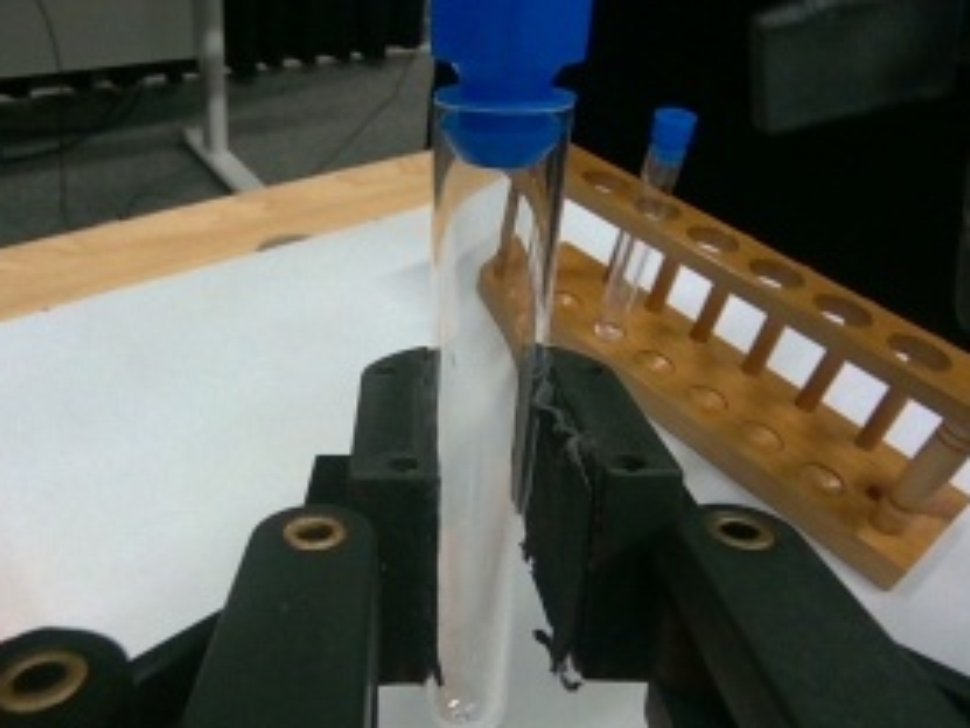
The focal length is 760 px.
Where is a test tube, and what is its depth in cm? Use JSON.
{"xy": [499, 141], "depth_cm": 6.5}
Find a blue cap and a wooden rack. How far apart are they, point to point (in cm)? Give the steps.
Blue cap: pixel (674, 120), depth ≈ 31.3 cm
Wooden rack: pixel (870, 498), depth ≈ 31.7 cm
Difference in the image plane ≈ 17.8 cm
Depth difference = 31.7 - 31.3 = 0.4 cm
Distance = √(difference in the image plane² + depth difference²) = √(17.8² + 0.4²) = 17.8 cm
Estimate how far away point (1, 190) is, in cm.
163.2
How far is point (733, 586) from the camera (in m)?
0.06
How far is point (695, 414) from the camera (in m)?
0.34
